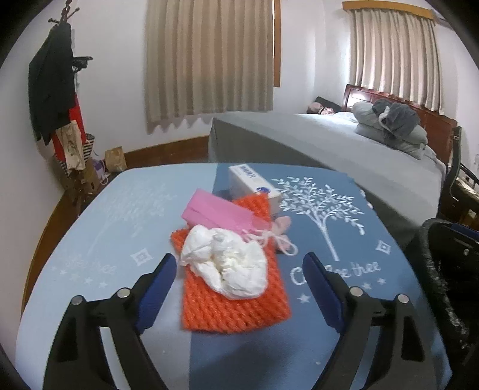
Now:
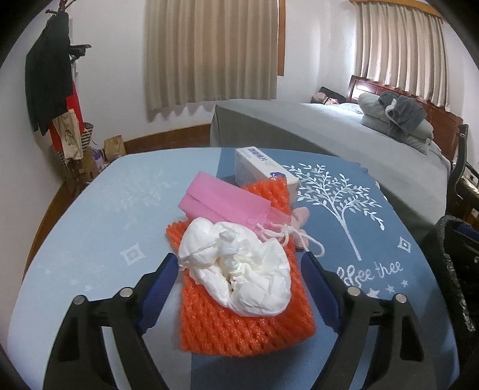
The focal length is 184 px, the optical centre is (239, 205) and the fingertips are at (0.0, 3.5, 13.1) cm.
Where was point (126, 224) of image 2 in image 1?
[133, 232]
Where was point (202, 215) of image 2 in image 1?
[200, 223]
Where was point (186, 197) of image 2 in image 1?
[187, 209]
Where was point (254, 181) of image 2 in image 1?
[243, 195]
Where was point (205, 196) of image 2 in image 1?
[203, 208]
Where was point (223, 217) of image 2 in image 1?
[217, 225]
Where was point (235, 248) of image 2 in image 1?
[224, 246]
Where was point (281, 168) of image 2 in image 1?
[266, 184]
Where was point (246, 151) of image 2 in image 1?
[238, 169]
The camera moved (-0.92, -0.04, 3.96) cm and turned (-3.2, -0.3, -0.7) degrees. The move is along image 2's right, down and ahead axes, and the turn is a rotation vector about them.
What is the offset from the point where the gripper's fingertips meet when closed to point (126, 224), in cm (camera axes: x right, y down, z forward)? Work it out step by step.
In image 1: (133, 232)
Lens distortion: too large to triangulate
Depth ~ 20.3 cm
Right of the camera ~ -14.5 cm
Down from the camera ~ 2.4 cm
Offset = (right, down, depth) - fingertips = (-14.5, 2.4, 20.3) - (0.0, 3.5, 13.1) = (-14.5, -1.1, 7.2) cm
Between the fingers? no
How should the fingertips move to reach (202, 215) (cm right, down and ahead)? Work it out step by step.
In image 1: (200, 223)
Lens distortion: small
Without the rotation = (200, 223) rotated by (3.2, 0.3, 0.7) degrees = (201, 212)
Shift in y = 212 - 215 = -3 px, too small to triangulate
Depth ~ 14.1 cm
Right of the camera = (x - centre x) * depth / focal length = (202 - 239) * 14.1 / 184 = -2.8 cm
Down from the camera = (y - centre y) * depth / focal length = (215 - 205) * 14.1 / 184 = 0.8 cm
Offset = (right, down, depth) - fingertips = (-2.8, 0.8, 14.1) - (0.0, 3.5, 13.1) = (-2.8, -2.7, 1.0) cm
Between the fingers? no
